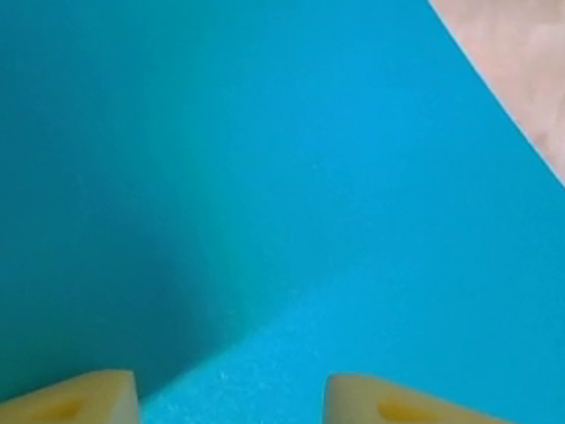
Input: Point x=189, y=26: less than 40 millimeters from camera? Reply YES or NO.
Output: NO
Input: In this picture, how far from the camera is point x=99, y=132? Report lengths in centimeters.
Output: About 9 centimeters from the camera.
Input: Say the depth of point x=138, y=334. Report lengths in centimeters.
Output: Close to 10 centimeters.
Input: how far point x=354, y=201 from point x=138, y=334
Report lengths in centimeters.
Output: That's roughly 4 centimeters.
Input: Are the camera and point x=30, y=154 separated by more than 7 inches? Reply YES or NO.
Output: NO
